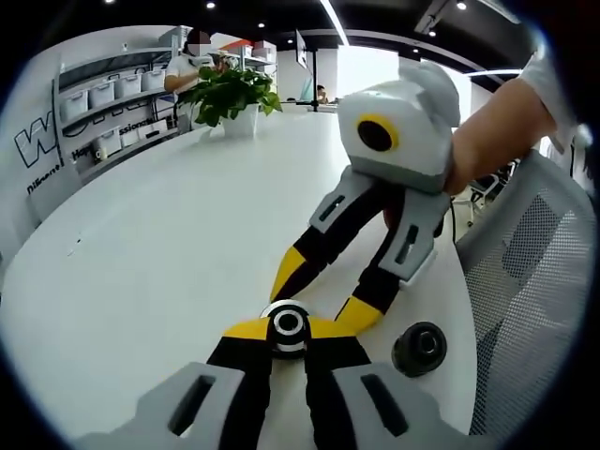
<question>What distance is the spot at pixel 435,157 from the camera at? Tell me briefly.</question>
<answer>8.6 centimetres or so.</answer>
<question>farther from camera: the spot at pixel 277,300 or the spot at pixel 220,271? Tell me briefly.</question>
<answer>The spot at pixel 220,271.</answer>
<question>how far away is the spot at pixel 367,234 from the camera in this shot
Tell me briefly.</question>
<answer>Depth: 22.4 centimetres.</answer>
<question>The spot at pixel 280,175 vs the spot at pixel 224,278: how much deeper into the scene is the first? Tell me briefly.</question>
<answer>by 18.5 centimetres</answer>
